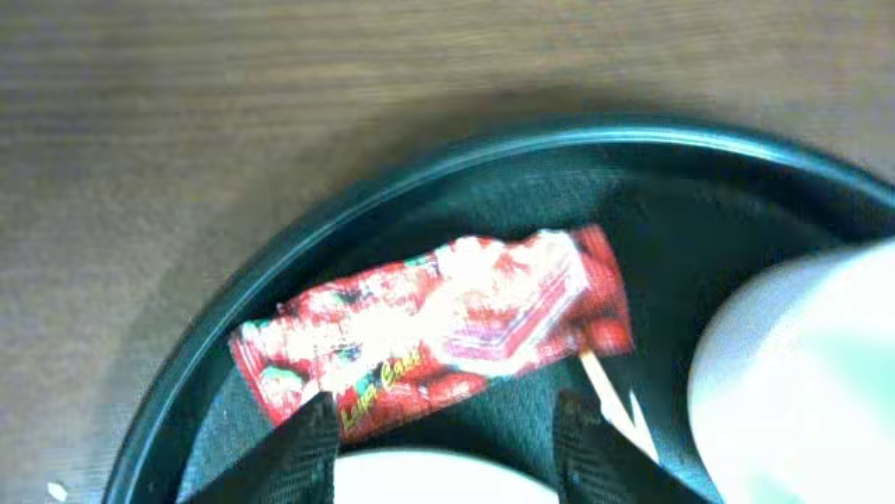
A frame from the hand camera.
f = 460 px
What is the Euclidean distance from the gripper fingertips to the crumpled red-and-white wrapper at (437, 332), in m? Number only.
0.059
